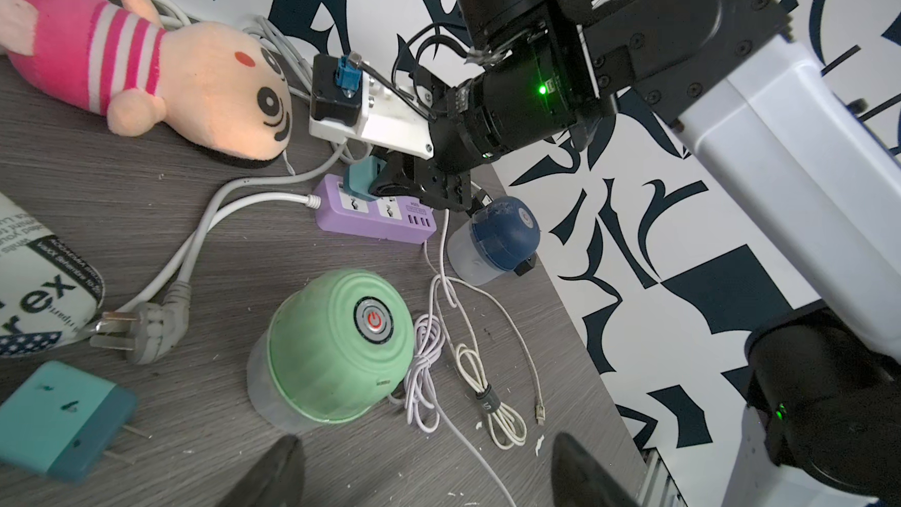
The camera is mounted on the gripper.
Estimate the distance between the fingertips and the mint green grinder @ 333,352. Answer in cm.
=> 10
Should the end effector go left or right so it's aligned with the small teal plug adapter @ 56,424?
=> left
how far in front of the tool tip is the small teal plug adapter @ 56,424, along the approach
Answer in cm.
=> 5
